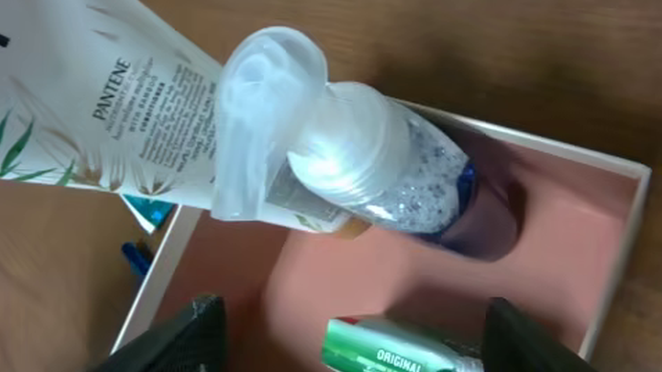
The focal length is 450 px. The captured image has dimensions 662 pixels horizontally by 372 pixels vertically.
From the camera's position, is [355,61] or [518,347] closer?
[518,347]

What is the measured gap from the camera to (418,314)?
0.249 m

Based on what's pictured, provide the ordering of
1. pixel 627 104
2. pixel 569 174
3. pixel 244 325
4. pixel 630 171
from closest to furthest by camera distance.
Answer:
pixel 630 171 < pixel 569 174 < pixel 627 104 < pixel 244 325

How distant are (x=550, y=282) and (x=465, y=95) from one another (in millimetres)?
117

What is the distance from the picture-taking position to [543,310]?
0.215 m

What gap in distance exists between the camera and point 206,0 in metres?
0.441

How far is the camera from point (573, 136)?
0.753 feet

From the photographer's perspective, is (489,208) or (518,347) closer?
(518,347)

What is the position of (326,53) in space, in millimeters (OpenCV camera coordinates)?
(-3, -100, 337)

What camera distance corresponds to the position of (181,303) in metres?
0.251

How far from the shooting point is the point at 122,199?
16.39 inches

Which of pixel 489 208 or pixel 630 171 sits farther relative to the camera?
pixel 489 208

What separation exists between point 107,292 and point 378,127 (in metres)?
0.354

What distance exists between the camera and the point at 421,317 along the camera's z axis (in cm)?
24.7

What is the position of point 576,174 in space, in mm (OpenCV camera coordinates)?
(91, -4, 163)

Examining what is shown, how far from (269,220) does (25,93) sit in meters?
0.112

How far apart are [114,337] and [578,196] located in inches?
14.24

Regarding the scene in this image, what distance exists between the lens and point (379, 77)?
0.305 meters

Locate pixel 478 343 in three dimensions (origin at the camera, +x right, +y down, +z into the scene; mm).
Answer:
(74, 79, 227)

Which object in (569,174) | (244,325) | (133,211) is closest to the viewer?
(569,174)

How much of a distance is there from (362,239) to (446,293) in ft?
0.199

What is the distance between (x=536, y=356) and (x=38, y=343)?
1.617 ft

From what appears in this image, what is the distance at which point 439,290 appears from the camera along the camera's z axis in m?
0.246
